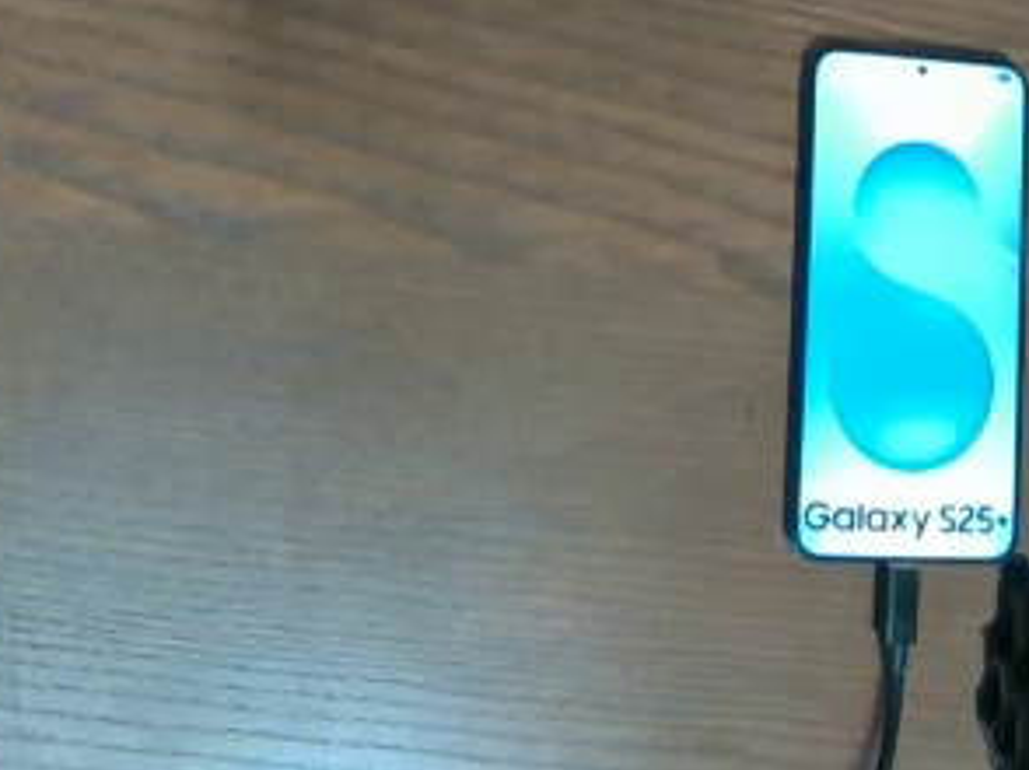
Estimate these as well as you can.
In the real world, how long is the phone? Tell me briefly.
15.9 cm, roughly.
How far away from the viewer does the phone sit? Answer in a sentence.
It's 35.0 cm away.
